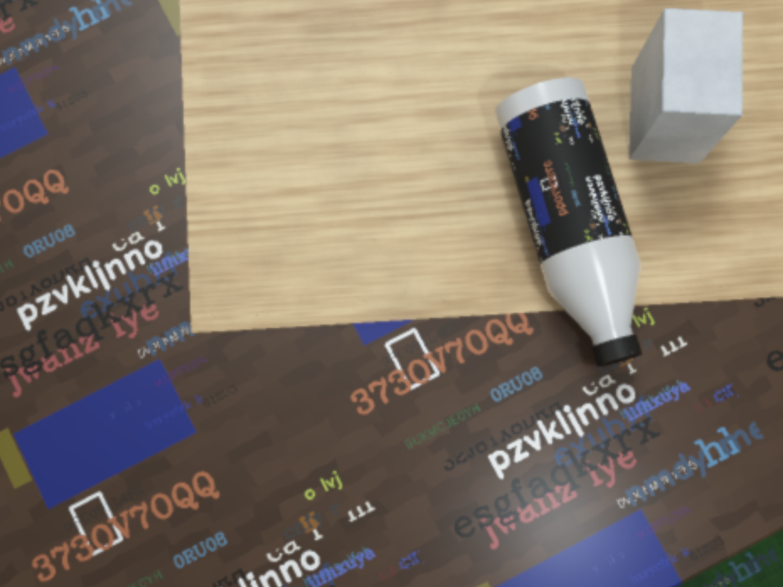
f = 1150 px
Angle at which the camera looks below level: 78 deg
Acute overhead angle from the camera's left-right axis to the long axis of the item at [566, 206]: 75 deg
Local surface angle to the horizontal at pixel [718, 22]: 0 deg
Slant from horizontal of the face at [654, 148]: 90 deg
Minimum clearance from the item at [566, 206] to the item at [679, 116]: 24 mm
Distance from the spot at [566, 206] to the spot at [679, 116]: 88 mm
